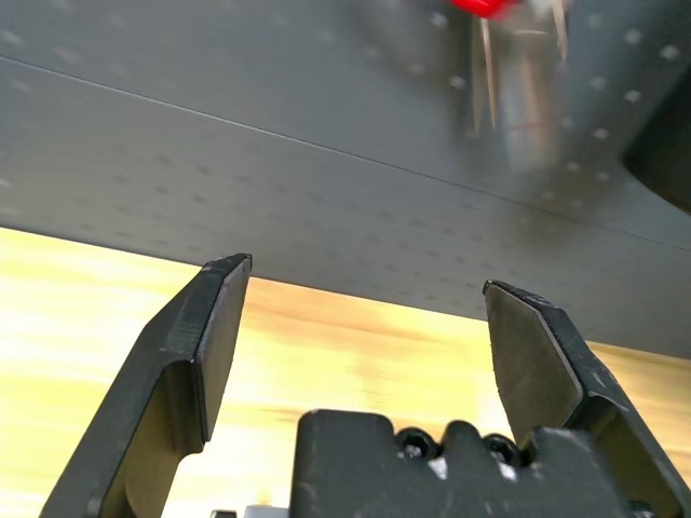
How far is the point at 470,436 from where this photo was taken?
0.065 metres

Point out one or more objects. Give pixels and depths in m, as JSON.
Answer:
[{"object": "bench", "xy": [356, 345], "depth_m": 0.313}]

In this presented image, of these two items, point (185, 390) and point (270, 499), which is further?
point (270, 499)

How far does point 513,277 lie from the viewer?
0.336 m

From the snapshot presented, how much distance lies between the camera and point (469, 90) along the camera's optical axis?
0.735 ft

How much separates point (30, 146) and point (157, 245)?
0.292 ft

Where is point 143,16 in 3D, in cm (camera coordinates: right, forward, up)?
(-9.0, 19.1, 11.2)

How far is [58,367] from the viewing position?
0.828 ft

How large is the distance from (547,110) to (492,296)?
0.162 meters

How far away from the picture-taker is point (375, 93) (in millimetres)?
223

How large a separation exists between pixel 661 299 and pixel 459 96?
28.4 centimetres

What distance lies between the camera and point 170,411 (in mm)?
77

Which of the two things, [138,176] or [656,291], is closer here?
[138,176]

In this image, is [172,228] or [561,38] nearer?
[561,38]

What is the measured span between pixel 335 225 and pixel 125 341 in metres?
0.155

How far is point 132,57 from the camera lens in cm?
20.3

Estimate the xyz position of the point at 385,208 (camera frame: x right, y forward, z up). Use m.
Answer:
(0.028, 0.278, 0.035)

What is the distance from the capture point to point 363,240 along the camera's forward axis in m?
0.297
